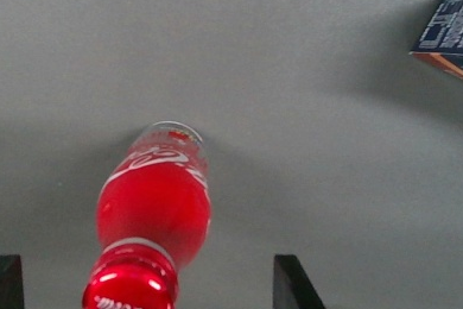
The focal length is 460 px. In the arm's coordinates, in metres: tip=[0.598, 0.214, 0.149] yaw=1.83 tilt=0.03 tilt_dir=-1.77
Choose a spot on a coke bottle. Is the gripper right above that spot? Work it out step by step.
Coke bottle: pixel (148, 233)
Where the gripper would land: (142, 266)
Error right in the picture ≈ 0.001 m
Error up in the picture ≈ 0.009 m
Picture right, in the arm's axes = (cos(yaw), sin(yaw)) = (cos(1.83), sin(1.83)) = (-0.256, 0.967)
Picture up, in the arm's axes = (-sin(yaw), cos(yaw)) = (-0.967, -0.256)
Move = error right × picture right + error up × picture up = 0.001 × (-0.256, 0.967) + 0.009 × (-0.967, -0.256) = (-0.009, -0.001) m
Goal = tip + move = (0.598, 0.214) + (-0.009, -0.001) = (0.589, 0.213) m
Distance to move = √((-0.009)² + (-0.001)²) = 0.009 m
Lined up (within 0.02 m)? 0.009 < 0.02, so yes
